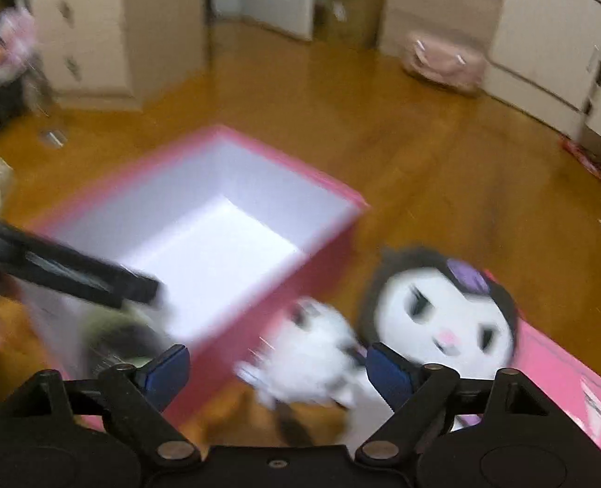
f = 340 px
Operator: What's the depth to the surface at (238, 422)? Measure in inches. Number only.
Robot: 10.3
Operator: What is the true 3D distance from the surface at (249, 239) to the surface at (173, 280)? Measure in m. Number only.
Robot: 0.106
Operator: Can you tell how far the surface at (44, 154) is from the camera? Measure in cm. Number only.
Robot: 54.8
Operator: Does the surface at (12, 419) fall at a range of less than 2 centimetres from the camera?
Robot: No
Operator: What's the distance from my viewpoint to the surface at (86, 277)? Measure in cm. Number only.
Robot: 13.5
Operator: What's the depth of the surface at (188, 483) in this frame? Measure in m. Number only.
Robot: 0.044
